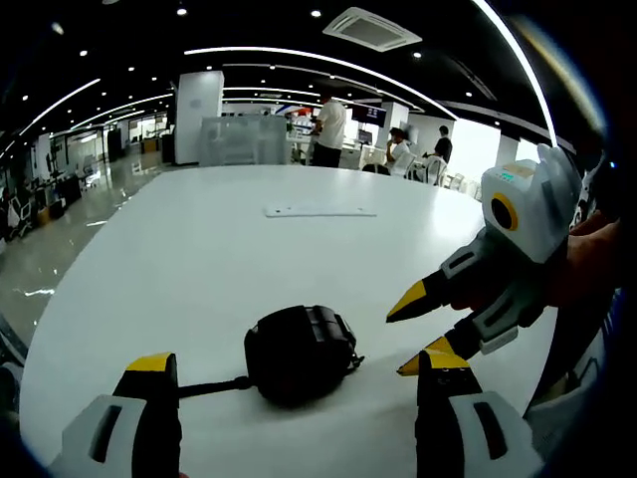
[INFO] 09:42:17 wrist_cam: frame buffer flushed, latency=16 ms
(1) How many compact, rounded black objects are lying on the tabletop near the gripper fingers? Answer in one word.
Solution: One
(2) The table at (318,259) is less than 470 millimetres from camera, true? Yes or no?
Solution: Yes
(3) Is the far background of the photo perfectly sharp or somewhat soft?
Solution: The far background looks somewhat soft and lacks fine detail.
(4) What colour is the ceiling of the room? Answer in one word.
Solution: Black
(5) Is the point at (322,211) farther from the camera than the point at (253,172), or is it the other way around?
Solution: the point at (253,172)
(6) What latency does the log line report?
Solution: The log line reports a latency of 16 ms.
